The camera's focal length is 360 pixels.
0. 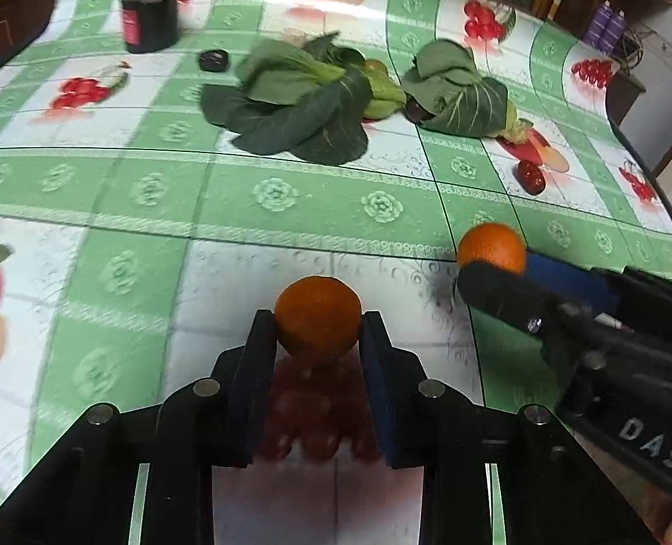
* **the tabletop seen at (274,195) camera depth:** 18.4cm
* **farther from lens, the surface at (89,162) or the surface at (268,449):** the surface at (89,162)
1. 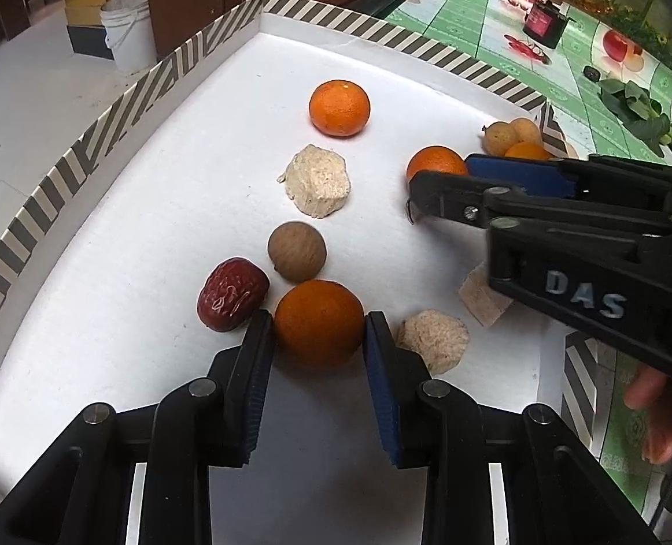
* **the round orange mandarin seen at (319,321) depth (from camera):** 11.2cm
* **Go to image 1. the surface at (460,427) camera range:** 6.9cm
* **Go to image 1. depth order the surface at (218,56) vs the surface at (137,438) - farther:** the surface at (218,56)
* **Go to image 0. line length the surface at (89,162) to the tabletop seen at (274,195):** 12.1cm
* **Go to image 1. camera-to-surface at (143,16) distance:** 113.7cm
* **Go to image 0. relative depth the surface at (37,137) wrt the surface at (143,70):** -5.9cm
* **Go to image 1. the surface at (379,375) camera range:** 9.6cm
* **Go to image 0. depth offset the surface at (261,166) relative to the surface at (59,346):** 7.4cm
